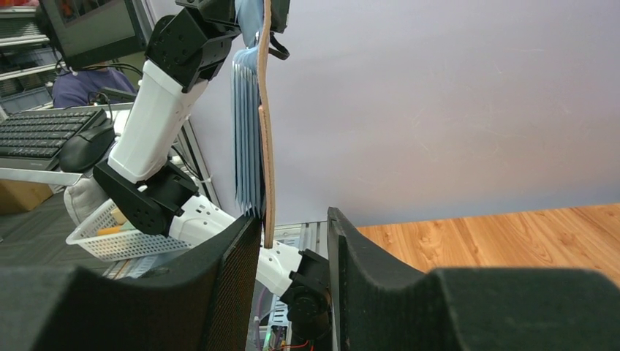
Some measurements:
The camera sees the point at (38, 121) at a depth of 60.5 cm.
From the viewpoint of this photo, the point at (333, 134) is 70.4 cm away.
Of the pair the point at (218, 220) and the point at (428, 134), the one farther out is the point at (428, 134).
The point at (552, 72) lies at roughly 60.5 cm from the camera.
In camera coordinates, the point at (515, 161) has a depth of 69.3 cm.
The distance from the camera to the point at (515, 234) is 65.3 cm.
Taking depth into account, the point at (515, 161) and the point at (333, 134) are 40.9 cm apart.
